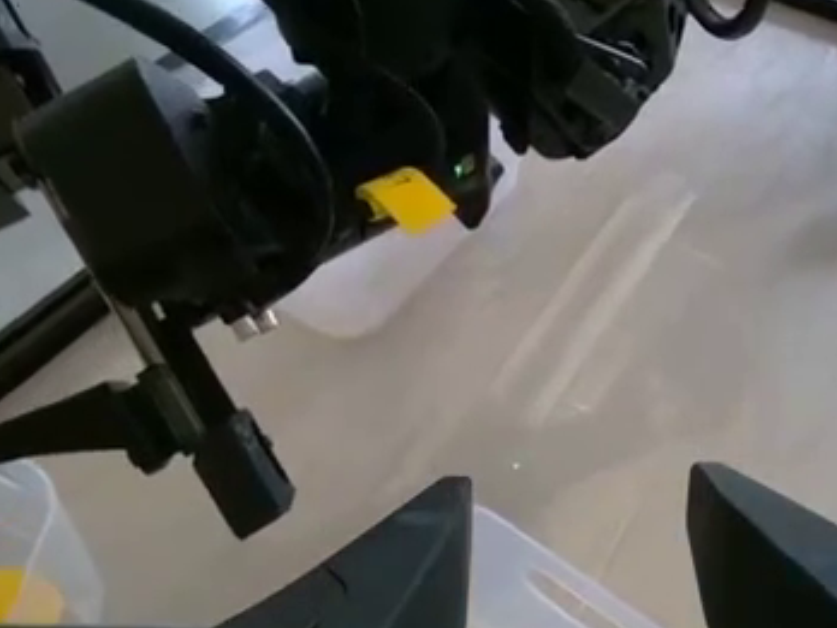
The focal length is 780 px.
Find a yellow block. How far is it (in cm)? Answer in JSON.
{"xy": [410, 200], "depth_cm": 24.1}
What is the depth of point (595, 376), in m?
0.41
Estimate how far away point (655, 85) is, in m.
0.29
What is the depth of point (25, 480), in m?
0.35
